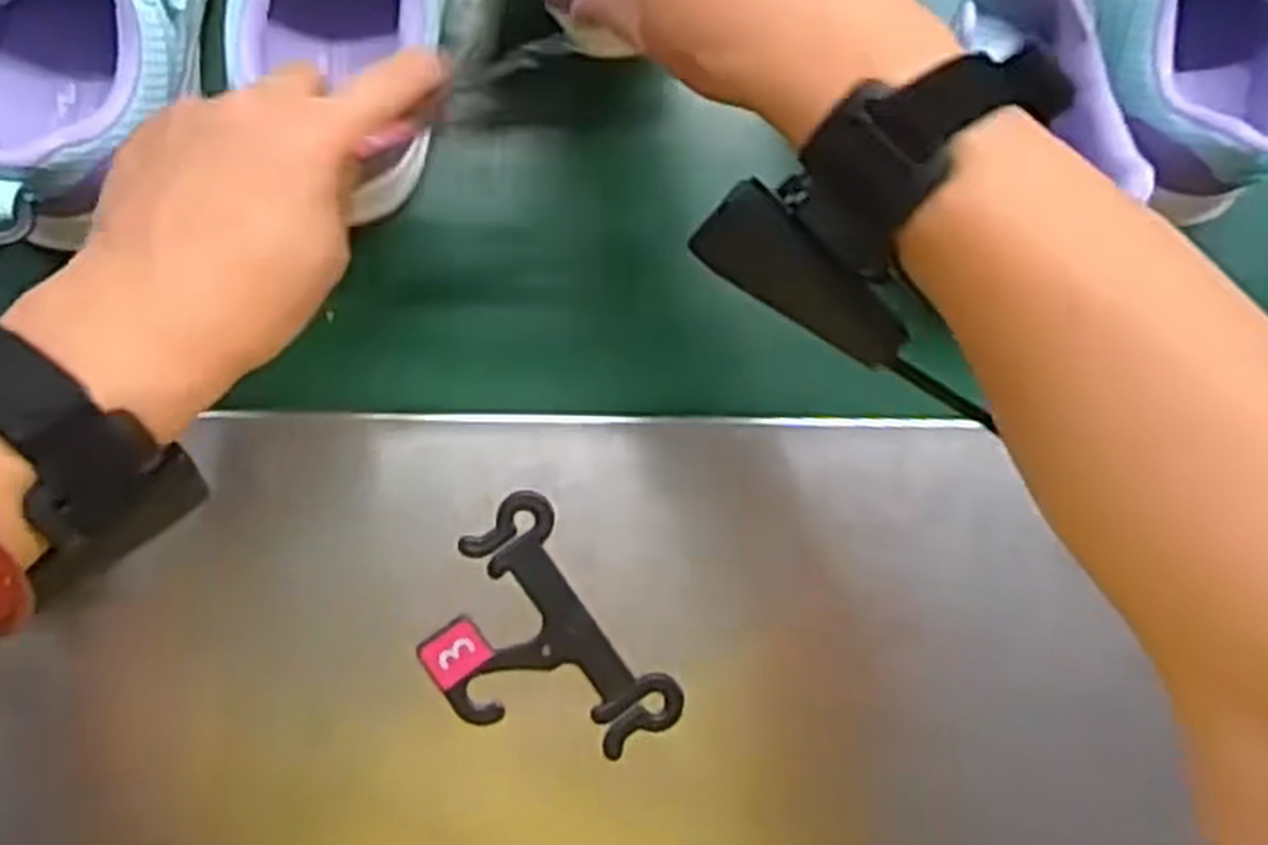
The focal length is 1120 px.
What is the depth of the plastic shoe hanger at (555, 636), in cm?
42.1
